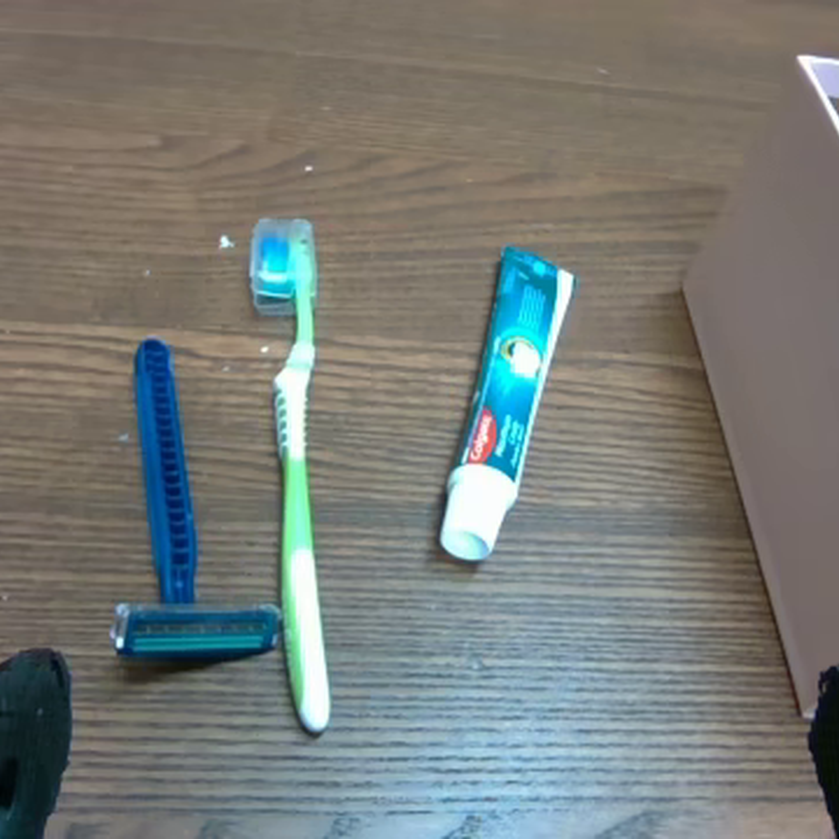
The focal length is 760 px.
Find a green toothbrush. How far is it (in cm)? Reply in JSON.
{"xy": [292, 504], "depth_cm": 23.0}
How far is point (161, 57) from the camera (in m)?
0.38
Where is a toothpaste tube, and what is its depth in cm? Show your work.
Location: (506, 402)
Edge pixels: (474, 401), (535, 415)
Size in pixels = √((535 − 474)² + (415 − 401)²) = 63 px
Real size ≈ 2.1 cm
Distance from the camera = focal length × real size / size in pixels = 760 × 2.1 / 63 = 25.3 cm
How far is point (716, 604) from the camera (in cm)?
23.6
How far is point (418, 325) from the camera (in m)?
0.29
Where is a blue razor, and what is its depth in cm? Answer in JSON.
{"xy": [168, 513], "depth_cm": 21.8}
